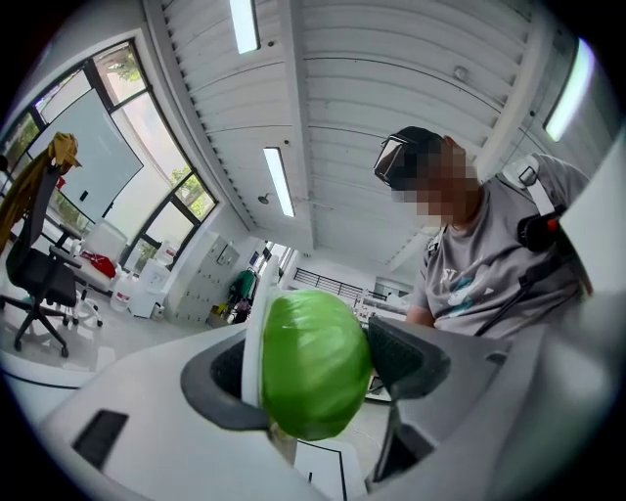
From where this photo was taken, how far away is the point at (352, 281)? I need it in meters.
6.37 meters
Tell which is farther away: the point at (181, 287) or the point at (309, 277).
the point at (309, 277)
I want the one farther from the camera, the point at (311, 251) or the point at (201, 300).
the point at (311, 251)
i need the depth for the point at (181, 297)
I need it in meters.
2.01 meters
Estimate how far from the lens the point at (342, 197) is. I need it in meters.
2.21 meters
